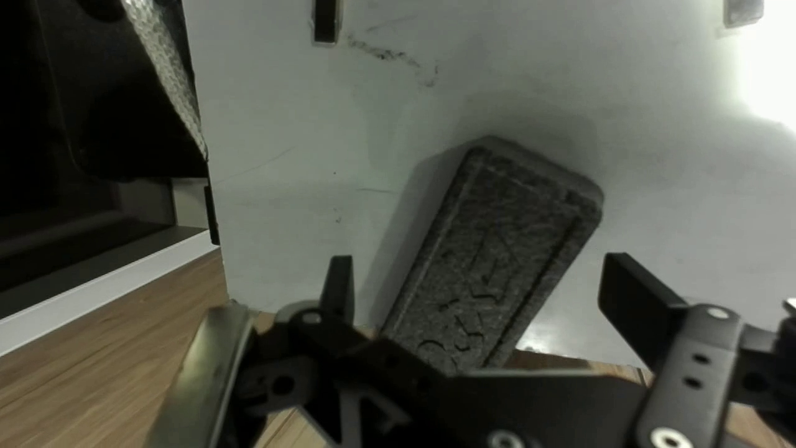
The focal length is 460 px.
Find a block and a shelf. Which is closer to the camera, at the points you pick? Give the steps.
Block: at (491, 249), depth ~ 16.8 cm
Shelf: at (280, 125), depth ~ 21.1 cm
Comparison: 16.8 < 21.1
Closer: block
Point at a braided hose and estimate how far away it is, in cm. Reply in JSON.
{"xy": [166, 71], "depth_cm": 23.3}
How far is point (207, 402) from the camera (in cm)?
8.5
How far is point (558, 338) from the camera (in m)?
0.197
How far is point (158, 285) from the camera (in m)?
0.957
